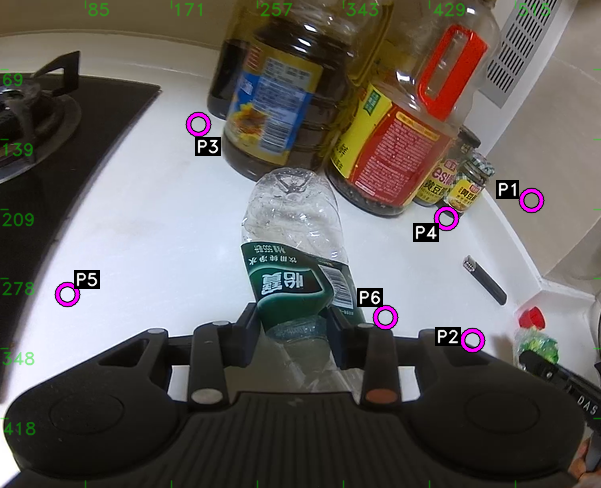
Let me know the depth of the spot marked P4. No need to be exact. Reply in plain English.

Somewhere near 412mm.

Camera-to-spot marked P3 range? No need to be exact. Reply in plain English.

It's roughly 323mm from the lens.

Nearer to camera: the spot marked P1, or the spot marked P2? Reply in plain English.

The spot marked P2, it seems.

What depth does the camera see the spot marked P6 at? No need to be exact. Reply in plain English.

The spot marked P6 sits about 232mm away.

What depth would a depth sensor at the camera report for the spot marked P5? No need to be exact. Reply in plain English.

Close to 141mm.

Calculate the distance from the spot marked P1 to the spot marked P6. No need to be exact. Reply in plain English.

Straight line: 304mm.

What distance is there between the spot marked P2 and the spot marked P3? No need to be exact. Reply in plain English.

I get 390mm.

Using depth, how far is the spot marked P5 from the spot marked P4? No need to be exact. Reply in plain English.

That's roughly 462mm.

